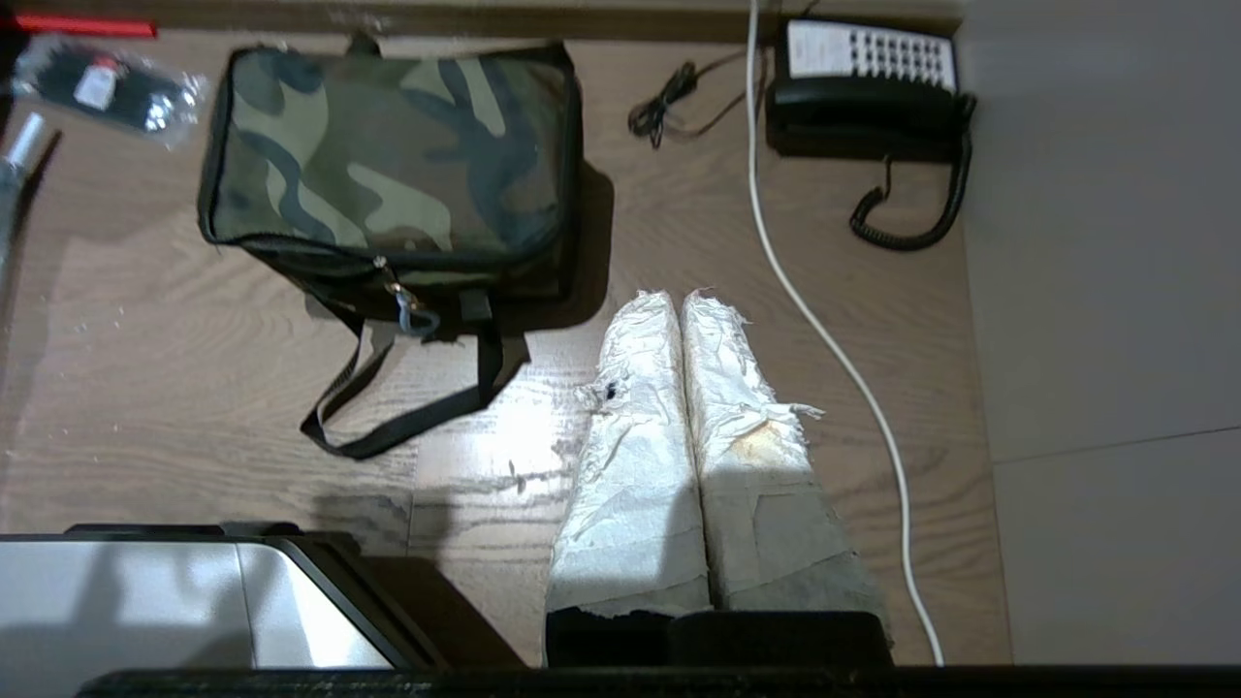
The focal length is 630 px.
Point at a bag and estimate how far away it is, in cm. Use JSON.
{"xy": [394, 163], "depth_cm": 54.1}
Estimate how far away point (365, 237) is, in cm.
53.9
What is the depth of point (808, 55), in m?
0.717
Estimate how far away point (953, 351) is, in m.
0.691
